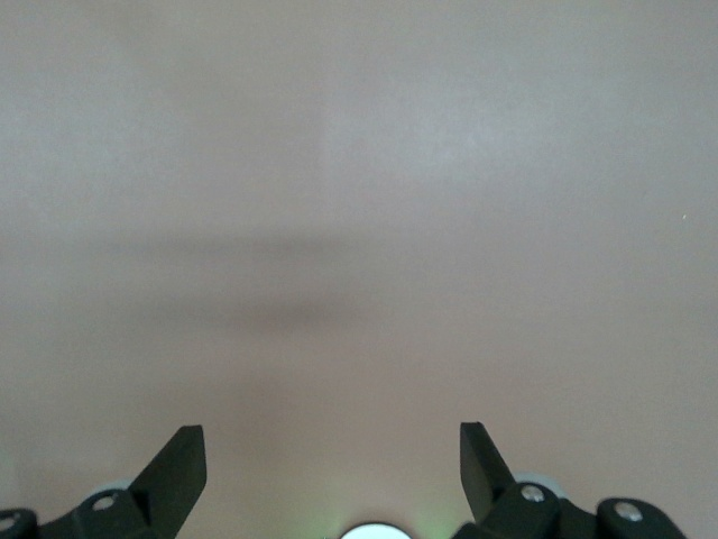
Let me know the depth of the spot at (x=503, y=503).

The depth is 10.5 centimeters.

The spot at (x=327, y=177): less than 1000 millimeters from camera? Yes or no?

yes

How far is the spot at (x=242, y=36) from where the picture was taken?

Its depth is about 57.0 centimeters.

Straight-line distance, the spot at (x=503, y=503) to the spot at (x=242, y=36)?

Approximately 62.3 centimeters.

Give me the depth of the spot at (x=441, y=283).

62.8 centimeters, roughly.

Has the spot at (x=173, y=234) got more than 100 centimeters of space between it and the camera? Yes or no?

no

